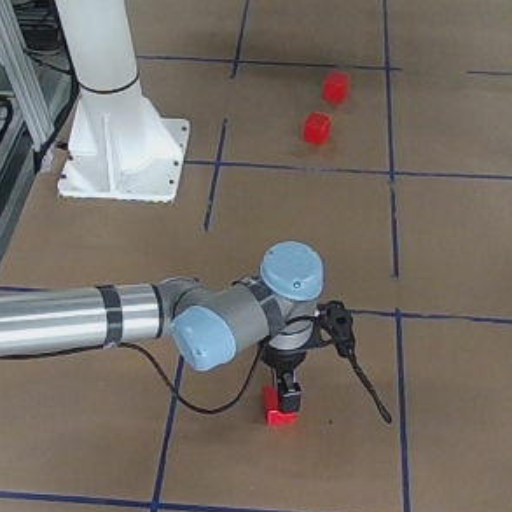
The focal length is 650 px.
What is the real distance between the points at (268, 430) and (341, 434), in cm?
12.5
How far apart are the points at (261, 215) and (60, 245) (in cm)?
42.5
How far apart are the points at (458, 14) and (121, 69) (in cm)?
110.1
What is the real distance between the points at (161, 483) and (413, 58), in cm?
129.9
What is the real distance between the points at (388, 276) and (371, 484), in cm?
44.1
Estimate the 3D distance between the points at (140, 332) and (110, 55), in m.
0.649
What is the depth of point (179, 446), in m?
1.081
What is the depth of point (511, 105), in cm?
161.6
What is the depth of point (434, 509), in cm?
102.1
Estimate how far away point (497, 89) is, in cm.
164.2
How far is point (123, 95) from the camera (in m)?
1.294
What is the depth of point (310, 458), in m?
1.065
